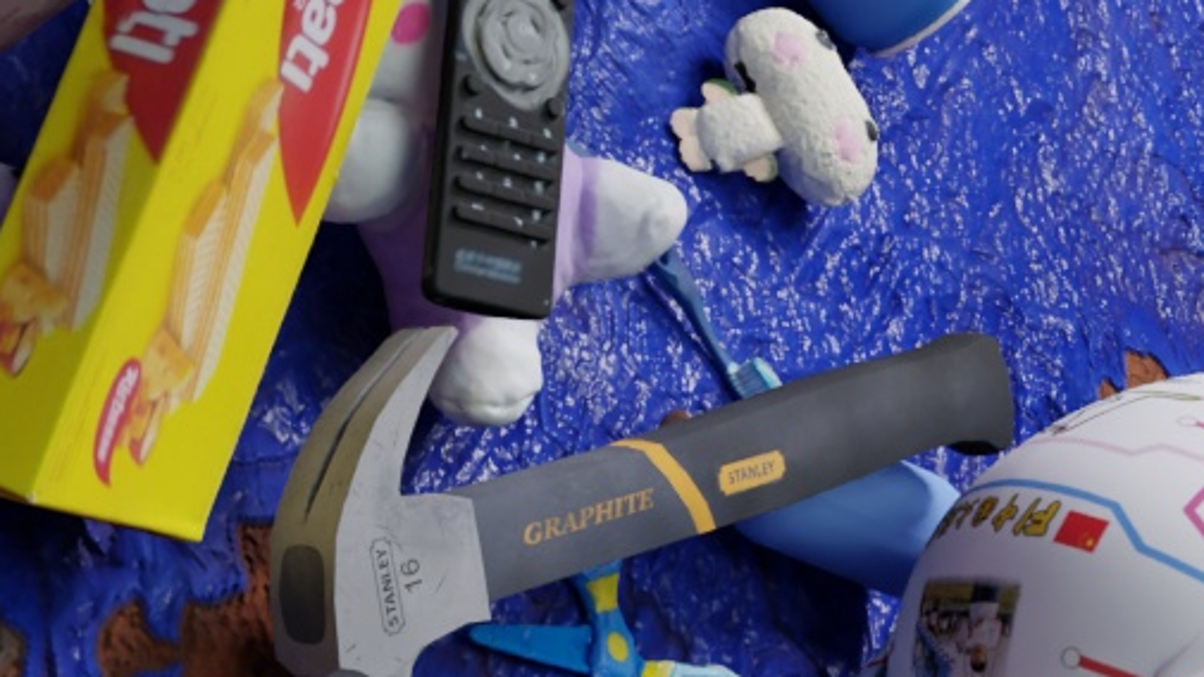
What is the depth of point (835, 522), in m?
0.755
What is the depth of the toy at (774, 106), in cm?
89.4
